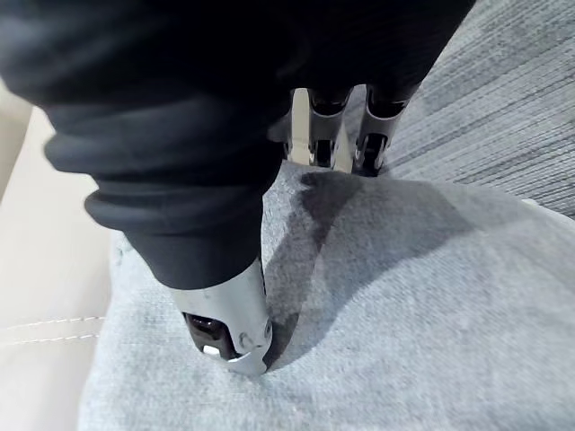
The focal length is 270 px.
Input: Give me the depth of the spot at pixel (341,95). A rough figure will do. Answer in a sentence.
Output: The distance from the camera to the spot at pixel (341,95) is 13 cm.
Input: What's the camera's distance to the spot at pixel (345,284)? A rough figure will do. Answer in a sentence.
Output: The depth of the spot at pixel (345,284) is 10 cm.
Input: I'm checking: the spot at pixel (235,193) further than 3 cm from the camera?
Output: Yes.
